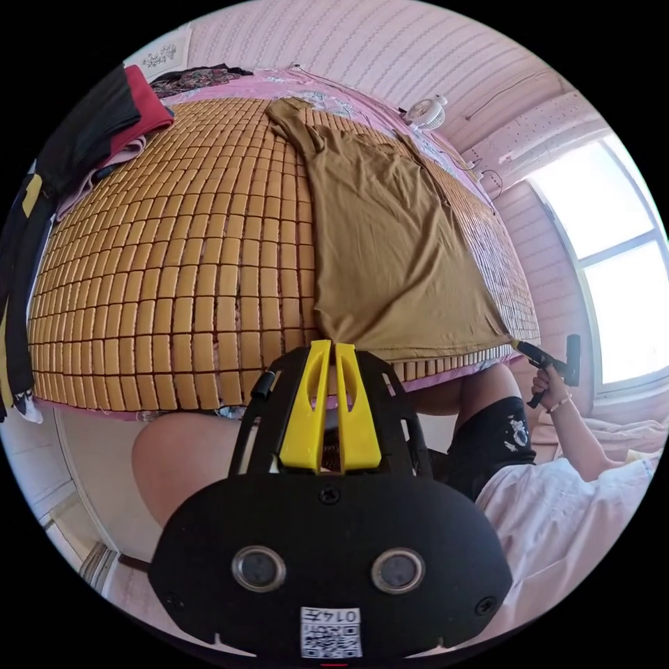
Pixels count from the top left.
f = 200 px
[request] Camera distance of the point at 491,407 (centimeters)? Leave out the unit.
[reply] 48.9
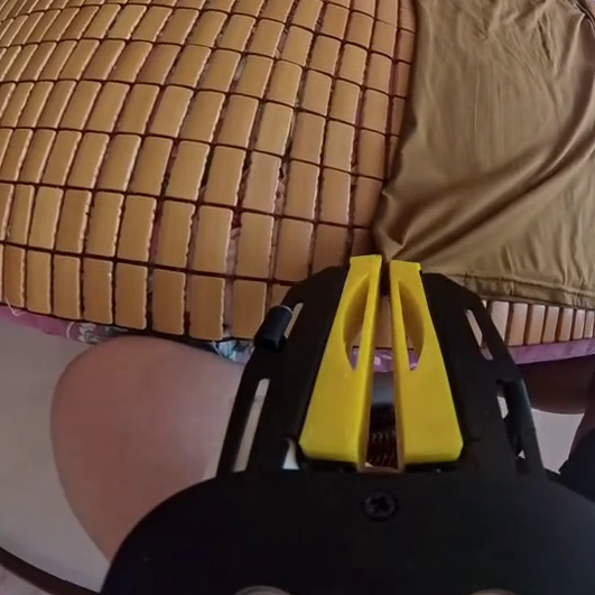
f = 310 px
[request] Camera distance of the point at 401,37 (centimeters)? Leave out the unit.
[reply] 27.6
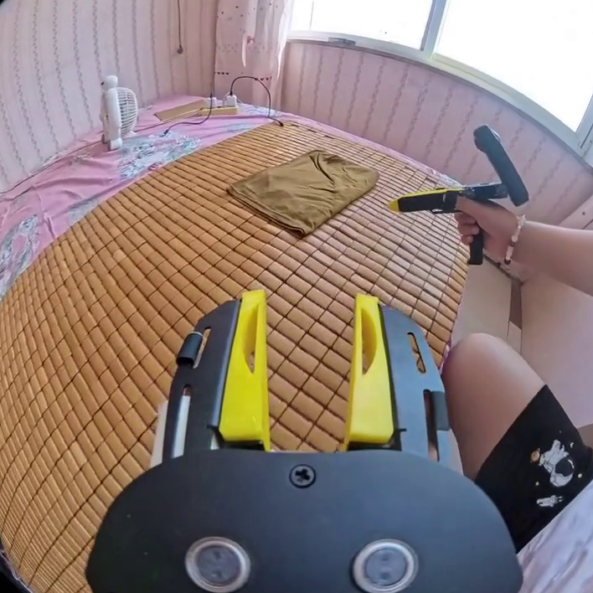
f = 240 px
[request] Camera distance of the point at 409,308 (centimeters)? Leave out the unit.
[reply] 42.6
